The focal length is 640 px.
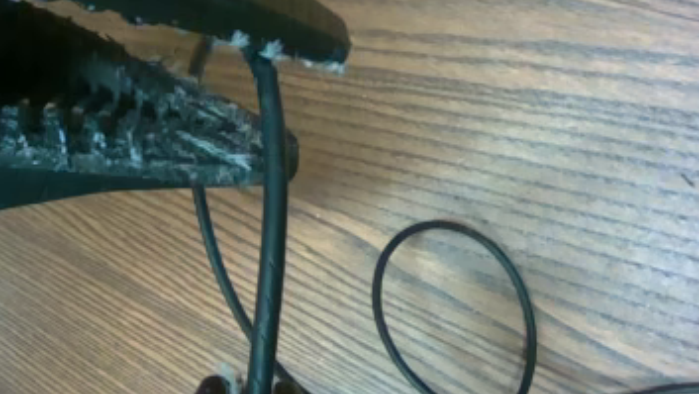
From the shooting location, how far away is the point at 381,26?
0.30 m

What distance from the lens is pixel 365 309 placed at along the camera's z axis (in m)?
0.29

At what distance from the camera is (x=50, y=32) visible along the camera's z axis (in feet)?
0.40

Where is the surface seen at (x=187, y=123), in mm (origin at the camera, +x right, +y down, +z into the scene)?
(-31, -14, 119)

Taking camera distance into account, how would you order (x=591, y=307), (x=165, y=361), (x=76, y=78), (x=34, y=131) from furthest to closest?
(x=165, y=361), (x=591, y=307), (x=76, y=78), (x=34, y=131)

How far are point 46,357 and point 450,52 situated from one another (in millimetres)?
262

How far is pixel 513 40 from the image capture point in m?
0.28

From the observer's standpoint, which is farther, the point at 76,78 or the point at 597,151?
the point at 597,151

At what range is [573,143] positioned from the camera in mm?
270

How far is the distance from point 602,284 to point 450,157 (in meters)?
0.08

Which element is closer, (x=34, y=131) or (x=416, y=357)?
(x=34, y=131)

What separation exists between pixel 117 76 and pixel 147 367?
0.23 metres

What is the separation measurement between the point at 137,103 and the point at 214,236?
19.3 cm

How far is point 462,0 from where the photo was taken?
0.29 metres

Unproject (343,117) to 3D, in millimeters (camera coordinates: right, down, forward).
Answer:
(-4, -37, 298)

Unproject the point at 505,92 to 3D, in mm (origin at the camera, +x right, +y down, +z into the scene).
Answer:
(64, -44, 279)

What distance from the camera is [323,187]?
0.978ft

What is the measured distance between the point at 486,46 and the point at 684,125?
0.265 ft

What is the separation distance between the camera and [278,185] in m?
0.11

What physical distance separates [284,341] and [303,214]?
2.33 inches

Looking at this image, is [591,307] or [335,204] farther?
[335,204]

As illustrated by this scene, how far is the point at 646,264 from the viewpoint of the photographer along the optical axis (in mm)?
260

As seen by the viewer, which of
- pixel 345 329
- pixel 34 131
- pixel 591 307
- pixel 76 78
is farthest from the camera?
pixel 345 329
